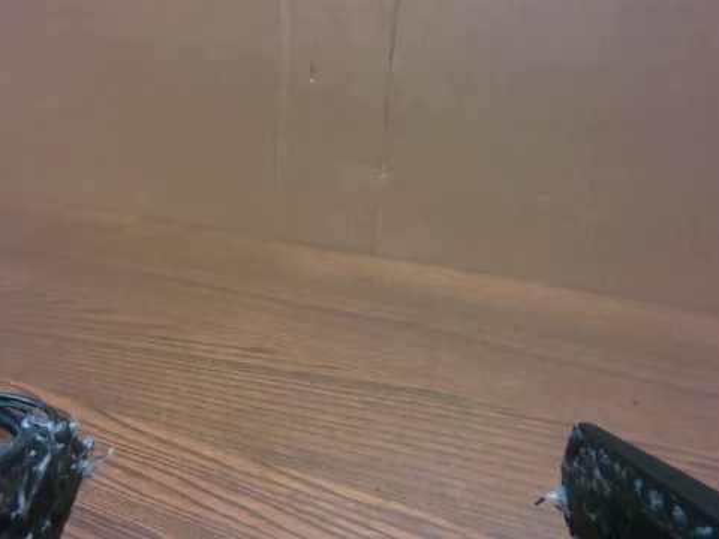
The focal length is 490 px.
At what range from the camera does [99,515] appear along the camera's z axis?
280mm

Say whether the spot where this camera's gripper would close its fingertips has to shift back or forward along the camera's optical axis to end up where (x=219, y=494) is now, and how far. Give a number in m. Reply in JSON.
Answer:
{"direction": "forward", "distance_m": 0.206}

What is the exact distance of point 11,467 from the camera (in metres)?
0.070

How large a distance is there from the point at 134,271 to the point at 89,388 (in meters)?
0.225

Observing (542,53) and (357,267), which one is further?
(357,267)

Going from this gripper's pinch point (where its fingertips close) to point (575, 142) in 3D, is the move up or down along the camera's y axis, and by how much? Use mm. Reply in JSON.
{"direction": "up", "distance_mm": 174}

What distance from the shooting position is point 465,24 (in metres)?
0.535

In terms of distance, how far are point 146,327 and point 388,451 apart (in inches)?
10.67

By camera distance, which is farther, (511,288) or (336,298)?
(511,288)

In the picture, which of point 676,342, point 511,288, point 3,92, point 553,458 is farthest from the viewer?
point 3,92

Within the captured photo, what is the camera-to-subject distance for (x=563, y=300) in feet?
1.897

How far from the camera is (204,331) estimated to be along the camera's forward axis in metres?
0.466

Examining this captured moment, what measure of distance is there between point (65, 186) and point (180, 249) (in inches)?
11.73

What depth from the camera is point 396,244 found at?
651 mm

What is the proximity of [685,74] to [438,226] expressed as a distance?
29.4 centimetres

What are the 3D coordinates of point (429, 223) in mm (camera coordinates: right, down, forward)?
(88, -59, 629)

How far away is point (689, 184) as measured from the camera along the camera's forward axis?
0.533 meters

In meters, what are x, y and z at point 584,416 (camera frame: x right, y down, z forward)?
(0.178, 0.117, 0.396)

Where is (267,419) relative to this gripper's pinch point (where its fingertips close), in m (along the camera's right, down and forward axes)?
(-0.064, 0.079, 0.269)

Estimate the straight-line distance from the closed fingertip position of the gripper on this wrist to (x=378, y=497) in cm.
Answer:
24.2

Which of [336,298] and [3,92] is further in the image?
[3,92]

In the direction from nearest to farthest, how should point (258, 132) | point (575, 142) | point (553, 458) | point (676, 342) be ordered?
1. point (553, 458)
2. point (676, 342)
3. point (575, 142)
4. point (258, 132)

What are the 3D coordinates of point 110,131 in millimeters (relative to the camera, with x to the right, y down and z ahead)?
(-378, -210, 711)

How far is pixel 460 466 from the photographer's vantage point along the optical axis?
33.8 centimetres

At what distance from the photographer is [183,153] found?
2.265 ft

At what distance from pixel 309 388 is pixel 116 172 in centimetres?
53.7

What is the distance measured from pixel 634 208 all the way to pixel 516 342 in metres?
0.217
